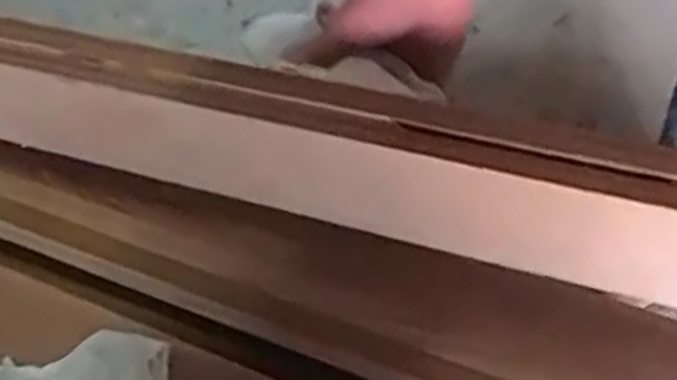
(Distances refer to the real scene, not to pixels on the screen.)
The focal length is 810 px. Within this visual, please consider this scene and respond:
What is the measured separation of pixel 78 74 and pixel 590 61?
800 mm

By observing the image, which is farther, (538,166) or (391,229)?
(391,229)

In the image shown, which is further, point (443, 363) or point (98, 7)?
point (98, 7)

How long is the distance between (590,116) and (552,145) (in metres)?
0.696

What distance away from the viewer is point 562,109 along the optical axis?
1.105m

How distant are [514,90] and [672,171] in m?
0.701

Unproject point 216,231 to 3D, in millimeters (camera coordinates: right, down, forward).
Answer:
(-99, 34, 653)

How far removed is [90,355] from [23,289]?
0.382 feet

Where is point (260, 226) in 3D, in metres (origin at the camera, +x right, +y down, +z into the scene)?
(-0.063, 0.030, 0.654)

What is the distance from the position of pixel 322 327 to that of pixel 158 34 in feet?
2.323

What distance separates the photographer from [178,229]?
656 millimetres

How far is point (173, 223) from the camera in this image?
2.161 ft

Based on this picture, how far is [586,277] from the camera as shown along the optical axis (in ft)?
1.699

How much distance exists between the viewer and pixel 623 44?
1.131 m

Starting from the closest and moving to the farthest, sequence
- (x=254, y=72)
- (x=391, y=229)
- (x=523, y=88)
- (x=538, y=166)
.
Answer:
(x=538, y=166) < (x=254, y=72) < (x=391, y=229) < (x=523, y=88)

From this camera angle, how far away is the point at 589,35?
113.2cm

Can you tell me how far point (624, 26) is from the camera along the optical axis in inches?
44.71

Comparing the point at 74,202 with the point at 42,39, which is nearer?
the point at 42,39

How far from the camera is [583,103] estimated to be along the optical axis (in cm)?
110.8

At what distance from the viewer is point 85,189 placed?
68.1cm

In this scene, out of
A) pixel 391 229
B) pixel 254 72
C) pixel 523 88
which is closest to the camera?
pixel 254 72

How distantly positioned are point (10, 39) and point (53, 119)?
0.063 meters

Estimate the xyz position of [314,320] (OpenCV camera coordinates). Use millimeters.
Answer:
(-18, 99, 607)
